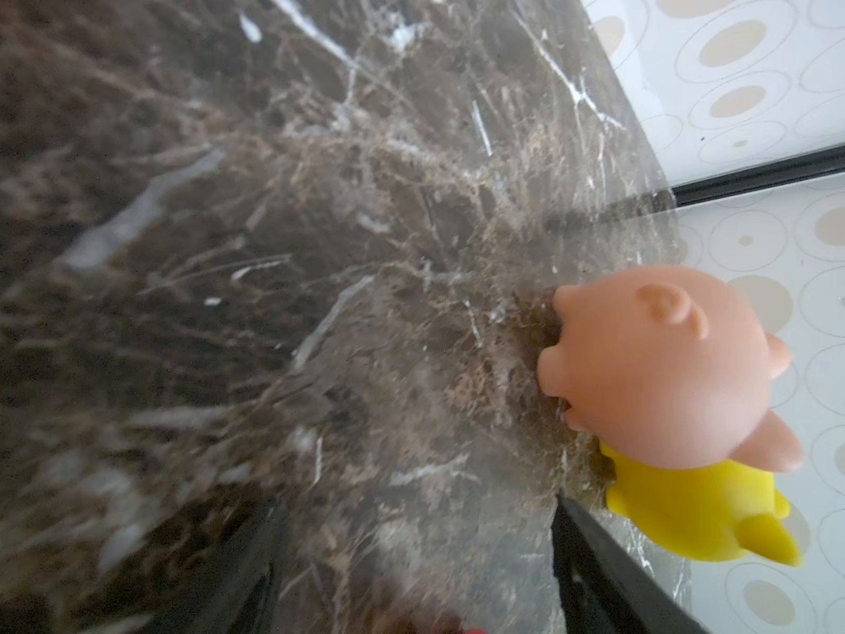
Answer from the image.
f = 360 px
**Question:** right or left: gripper position relative to the yellow piggy bank seen at x=695, y=510 in the photo?
**Answer:** left

**Question:** To get the peach-pink piggy bank seen at x=652, y=372 onto the yellow piggy bank seen at x=695, y=510, is the required image direction down or up?
**Answer:** down

**Question:** If the goal is clearance from the peach-pink piggy bank seen at x=652, y=372, is the correct sideways move for the gripper right or left?
**Answer:** left

